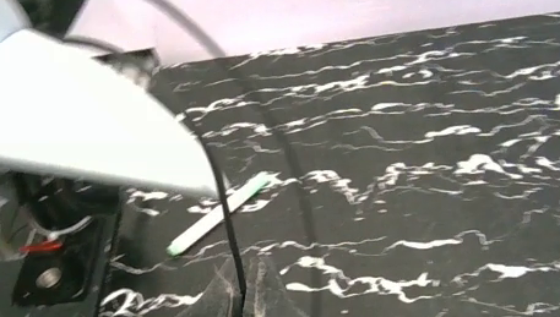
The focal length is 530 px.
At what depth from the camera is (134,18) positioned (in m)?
0.725

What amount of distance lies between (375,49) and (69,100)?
0.650 m

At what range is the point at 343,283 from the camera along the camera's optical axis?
1.439 ft

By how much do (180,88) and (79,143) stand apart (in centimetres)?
62.7

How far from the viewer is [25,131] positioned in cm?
7.1

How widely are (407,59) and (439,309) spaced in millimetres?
352

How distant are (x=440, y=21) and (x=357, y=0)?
113mm

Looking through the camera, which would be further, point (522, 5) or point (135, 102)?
point (522, 5)

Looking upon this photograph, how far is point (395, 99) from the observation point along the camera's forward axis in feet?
2.008

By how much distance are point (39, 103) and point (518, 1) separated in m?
0.754

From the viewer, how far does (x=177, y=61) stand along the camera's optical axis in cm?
73.9

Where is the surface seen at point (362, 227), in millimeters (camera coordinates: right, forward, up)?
(75, 481, -63)

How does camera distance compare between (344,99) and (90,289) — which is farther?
(344,99)

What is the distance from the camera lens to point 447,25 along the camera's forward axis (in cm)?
71.2

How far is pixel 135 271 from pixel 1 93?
0.434m

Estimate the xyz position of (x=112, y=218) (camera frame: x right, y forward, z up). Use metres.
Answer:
(-0.169, 0.529, -0.061)

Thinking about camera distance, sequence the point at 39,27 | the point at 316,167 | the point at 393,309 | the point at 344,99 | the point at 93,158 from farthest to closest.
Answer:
the point at 344,99
the point at 316,167
the point at 393,309
the point at 39,27
the point at 93,158

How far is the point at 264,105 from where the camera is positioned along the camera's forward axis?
636 millimetres

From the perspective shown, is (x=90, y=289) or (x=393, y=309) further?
(x=90, y=289)

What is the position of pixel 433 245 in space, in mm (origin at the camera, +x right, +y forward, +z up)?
(132, 455, -76)

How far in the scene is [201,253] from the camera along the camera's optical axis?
48.1 cm

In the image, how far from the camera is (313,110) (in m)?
0.617

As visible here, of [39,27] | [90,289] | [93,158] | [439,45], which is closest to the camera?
[93,158]
